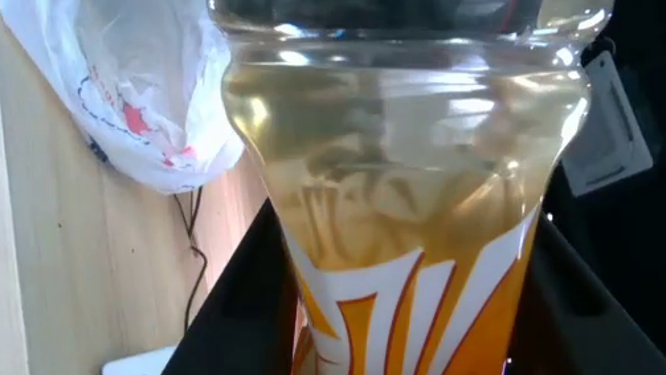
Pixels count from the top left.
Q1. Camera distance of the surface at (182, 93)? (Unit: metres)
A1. around 0.616 metres

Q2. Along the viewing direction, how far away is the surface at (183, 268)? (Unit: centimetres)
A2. around 62.4 centimetres

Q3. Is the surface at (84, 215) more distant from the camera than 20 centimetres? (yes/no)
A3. yes

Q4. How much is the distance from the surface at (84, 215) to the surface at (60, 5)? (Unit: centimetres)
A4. around 18.3 centimetres

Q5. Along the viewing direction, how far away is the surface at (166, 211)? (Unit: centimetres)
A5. around 62.7 centimetres

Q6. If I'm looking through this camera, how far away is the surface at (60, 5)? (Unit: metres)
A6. around 0.393 metres

